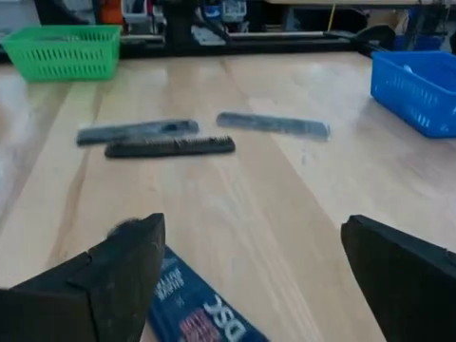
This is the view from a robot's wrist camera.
Input: Find the displacement vector from the gripper fingertips to the black comb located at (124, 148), in metres, with components along the camera axes, x right, y down, z forward.
Output: -0.105, -0.043, 0.193
